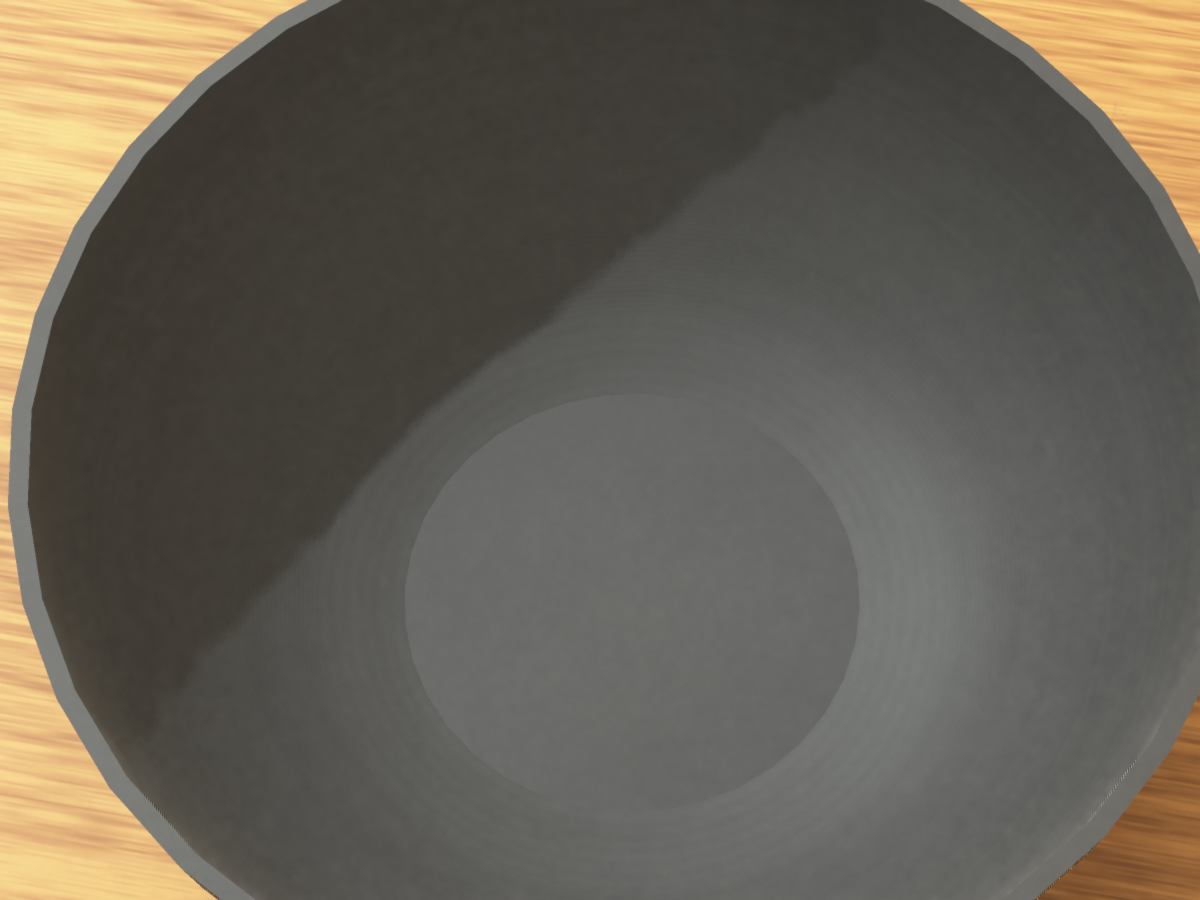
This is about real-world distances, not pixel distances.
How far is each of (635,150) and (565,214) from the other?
1.6cm

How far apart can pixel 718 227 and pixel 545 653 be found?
3.14 inches

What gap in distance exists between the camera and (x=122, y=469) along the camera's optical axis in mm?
588

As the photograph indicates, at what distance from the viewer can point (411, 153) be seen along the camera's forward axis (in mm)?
618

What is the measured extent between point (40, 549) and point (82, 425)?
3.1 cm

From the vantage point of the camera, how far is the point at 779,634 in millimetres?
609

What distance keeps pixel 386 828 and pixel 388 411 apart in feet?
0.25

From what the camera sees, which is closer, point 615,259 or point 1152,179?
point 1152,179

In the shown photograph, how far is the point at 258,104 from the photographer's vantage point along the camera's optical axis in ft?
1.96

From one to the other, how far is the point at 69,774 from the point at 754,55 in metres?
0.16

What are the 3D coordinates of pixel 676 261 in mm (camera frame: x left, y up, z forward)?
(-13, 32, 630)

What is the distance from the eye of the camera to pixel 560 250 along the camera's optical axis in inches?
24.79

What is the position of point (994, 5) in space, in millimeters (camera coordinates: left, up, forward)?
(-71, 80, 665)

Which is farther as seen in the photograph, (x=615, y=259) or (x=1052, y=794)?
(x=615, y=259)

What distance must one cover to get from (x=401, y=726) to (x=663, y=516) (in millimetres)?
57

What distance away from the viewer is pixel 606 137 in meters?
0.62

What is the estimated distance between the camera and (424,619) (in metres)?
0.61

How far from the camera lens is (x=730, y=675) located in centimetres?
60.6

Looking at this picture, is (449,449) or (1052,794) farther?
(449,449)

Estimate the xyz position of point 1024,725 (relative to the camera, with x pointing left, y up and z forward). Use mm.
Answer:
(-67, -44, 584)

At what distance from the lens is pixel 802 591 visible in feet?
2.01
